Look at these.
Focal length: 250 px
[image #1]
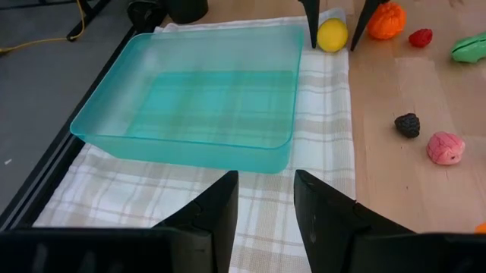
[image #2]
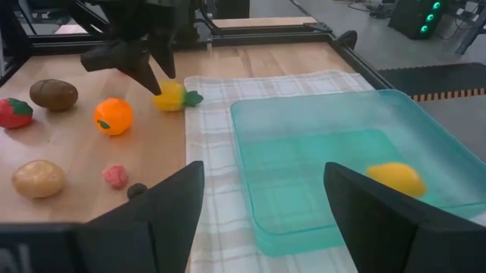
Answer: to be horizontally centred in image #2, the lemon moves left.
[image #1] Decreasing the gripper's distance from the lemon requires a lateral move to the right.
